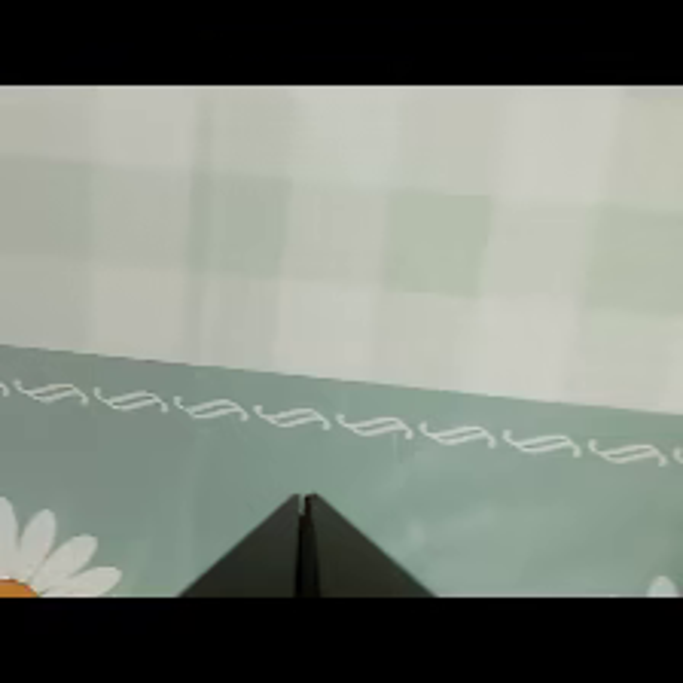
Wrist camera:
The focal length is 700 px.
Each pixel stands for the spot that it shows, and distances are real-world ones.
### Please compute the straight-line distance between the spot at (187,138) and the spot at (455,501). No need to be exact. Write numbers in words.
twenty centimetres

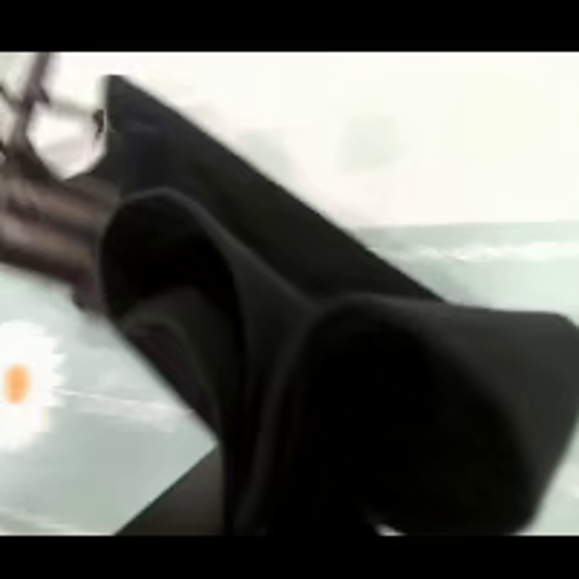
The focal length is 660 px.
### Please compute the straight-line distance between the spot at (416,151) and the spot at (79,511). No need to be exact. Write numbers in words.
thirty-eight centimetres

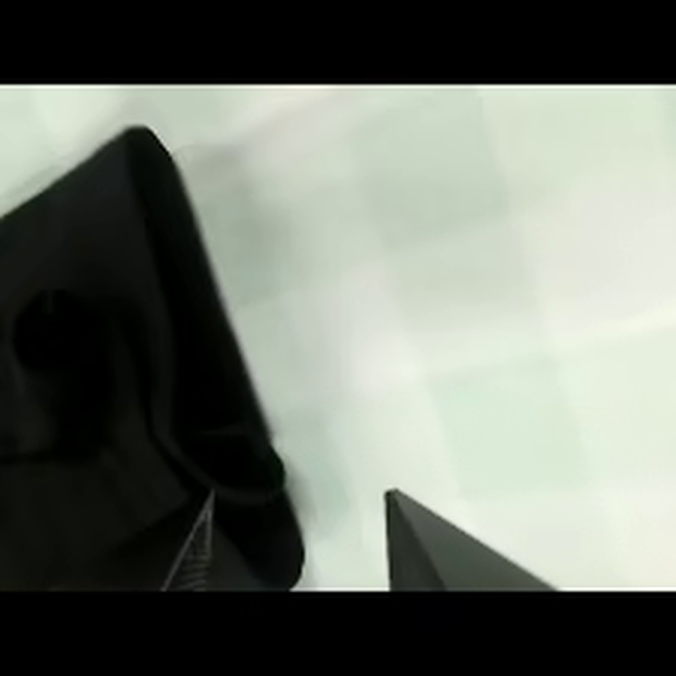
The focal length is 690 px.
### Please compute the straight-line distance between the spot at (454,303) and the spot at (79,248). No need to be exact. Write numbers in words.
sixteen centimetres

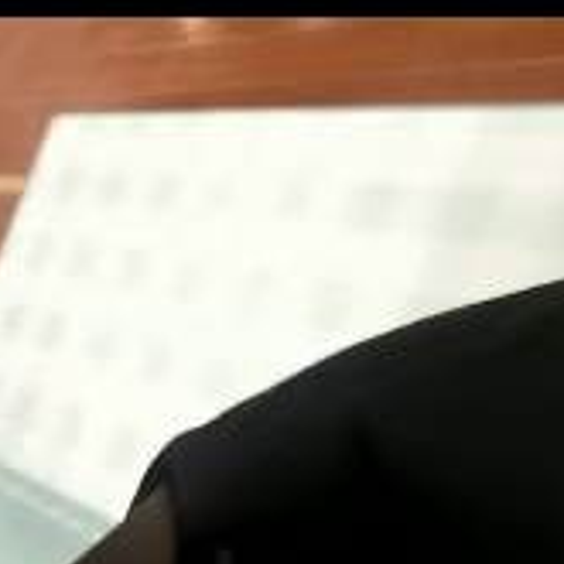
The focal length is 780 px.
### Please compute the straight-line distance between the spot at (148,323) and the spot at (456,169). No need to be exact. Write numbers in words.
twenty-nine centimetres

